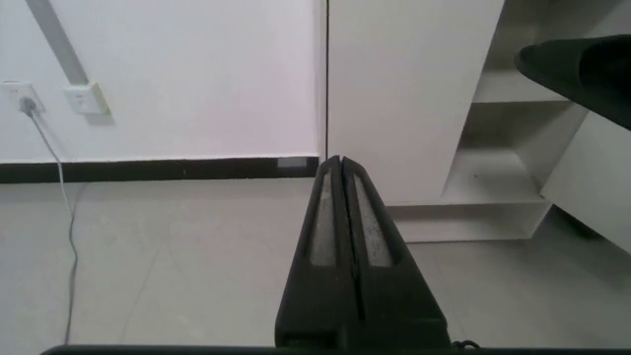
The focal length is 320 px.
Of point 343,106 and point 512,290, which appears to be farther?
point 512,290

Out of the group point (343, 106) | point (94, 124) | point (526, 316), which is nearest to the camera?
point (343, 106)

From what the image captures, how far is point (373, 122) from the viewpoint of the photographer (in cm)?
48.7

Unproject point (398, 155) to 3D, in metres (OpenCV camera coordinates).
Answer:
(0.139, -0.043, 0.529)

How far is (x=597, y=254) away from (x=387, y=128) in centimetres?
56.6

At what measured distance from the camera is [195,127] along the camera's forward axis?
0.744 m

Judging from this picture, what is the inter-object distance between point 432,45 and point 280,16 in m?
0.317

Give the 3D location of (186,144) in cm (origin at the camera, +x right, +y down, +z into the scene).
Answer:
(-30.3, -8.9, 77.1)

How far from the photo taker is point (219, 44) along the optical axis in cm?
63.5

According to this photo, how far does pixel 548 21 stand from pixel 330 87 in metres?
0.466

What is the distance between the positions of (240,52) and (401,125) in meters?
0.363

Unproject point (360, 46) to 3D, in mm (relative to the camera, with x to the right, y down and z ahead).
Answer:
(60, -173, 414)

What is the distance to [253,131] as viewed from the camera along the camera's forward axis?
0.757m

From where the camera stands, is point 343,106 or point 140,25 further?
point 140,25

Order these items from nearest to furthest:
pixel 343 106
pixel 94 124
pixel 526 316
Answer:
pixel 343 106
pixel 526 316
pixel 94 124

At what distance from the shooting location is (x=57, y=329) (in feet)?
1.861

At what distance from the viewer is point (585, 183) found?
1.753 ft

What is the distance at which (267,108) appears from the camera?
72.2 cm

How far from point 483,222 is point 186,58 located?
0.715 m

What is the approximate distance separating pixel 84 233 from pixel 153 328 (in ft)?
1.000

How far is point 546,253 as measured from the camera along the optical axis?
67.3 centimetres

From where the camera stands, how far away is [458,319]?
57.5 centimetres

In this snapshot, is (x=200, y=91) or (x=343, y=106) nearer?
(x=343, y=106)
